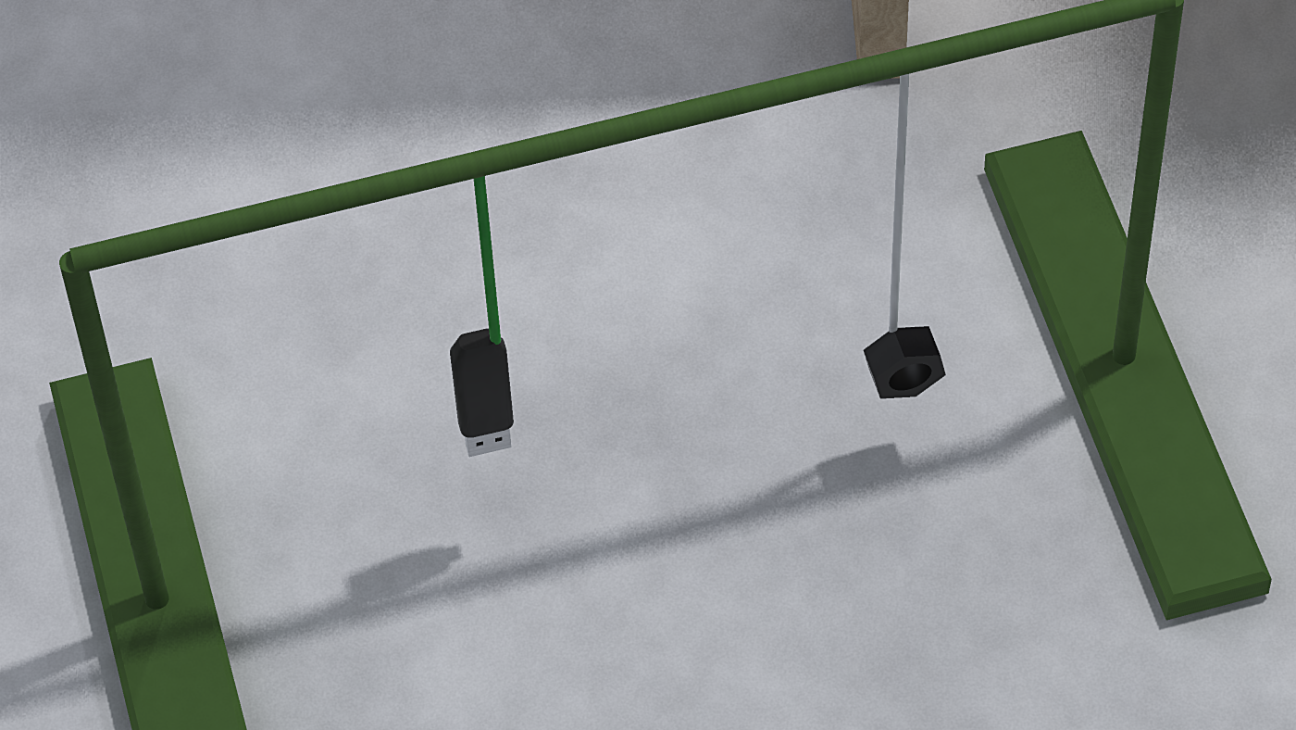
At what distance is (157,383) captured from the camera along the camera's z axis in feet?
3.837

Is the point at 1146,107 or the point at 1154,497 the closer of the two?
the point at 1146,107

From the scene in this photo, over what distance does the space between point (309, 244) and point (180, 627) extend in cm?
14.0

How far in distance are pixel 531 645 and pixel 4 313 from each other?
193 millimetres

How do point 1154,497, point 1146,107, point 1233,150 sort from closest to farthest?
point 1146,107
point 1154,497
point 1233,150

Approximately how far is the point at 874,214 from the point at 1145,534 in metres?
0.138

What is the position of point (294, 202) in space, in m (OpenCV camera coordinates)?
(-0.086, -0.040, 0.996)

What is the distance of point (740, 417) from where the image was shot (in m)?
1.170

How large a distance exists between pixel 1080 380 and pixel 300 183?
0.790 feet

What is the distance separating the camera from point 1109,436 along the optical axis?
1.150 metres

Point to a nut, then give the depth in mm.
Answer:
(904, 362), 1116 mm

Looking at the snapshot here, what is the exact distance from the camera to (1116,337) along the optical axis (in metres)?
1.154

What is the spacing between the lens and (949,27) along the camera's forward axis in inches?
49.04

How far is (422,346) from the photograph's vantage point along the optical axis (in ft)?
3.893

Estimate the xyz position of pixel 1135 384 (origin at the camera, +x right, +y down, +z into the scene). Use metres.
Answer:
(0.138, 0.006, 1.159)

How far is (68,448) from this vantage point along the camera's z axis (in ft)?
3.796

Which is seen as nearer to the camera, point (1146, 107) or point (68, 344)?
point (1146, 107)

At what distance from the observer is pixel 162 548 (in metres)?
1.137
